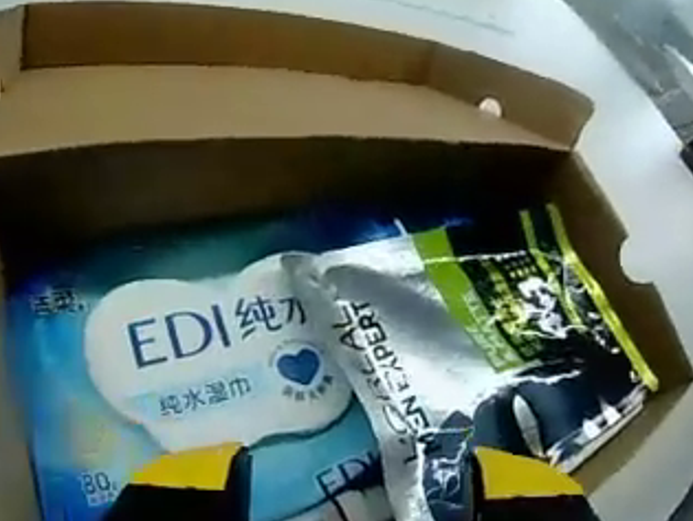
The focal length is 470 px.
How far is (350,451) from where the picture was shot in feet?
0.525

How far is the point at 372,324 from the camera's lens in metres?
0.173

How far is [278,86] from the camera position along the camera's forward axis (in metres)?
0.233

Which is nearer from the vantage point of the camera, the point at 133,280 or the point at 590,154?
the point at 133,280

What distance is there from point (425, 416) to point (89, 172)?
0.137 metres

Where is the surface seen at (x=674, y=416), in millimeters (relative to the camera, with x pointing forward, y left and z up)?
(305, -276, -137)

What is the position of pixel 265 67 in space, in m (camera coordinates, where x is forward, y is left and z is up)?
(0.282, 0.054, 0.126)

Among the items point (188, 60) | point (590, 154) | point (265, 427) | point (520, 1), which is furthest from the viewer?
point (520, 1)

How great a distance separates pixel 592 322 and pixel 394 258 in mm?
107

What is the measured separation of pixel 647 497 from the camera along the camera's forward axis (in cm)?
25.1

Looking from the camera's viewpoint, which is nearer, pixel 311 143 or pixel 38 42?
pixel 311 143

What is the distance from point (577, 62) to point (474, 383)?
679 mm

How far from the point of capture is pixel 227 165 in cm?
15.4

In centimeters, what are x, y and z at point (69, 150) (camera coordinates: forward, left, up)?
(11.8, 8.3, 3.2)

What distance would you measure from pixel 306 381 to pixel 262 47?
0.703 ft

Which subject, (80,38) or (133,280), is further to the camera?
(80,38)

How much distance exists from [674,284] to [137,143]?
0.505m

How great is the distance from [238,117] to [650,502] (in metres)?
0.358

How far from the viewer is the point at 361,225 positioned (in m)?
0.205

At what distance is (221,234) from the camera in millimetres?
182

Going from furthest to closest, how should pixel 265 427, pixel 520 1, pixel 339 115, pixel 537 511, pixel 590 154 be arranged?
pixel 520 1
pixel 590 154
pixel 339 115
pixel 265 427
pixel 537 511

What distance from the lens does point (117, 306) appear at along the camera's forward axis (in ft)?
0.506

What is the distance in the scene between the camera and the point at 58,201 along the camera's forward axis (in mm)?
130
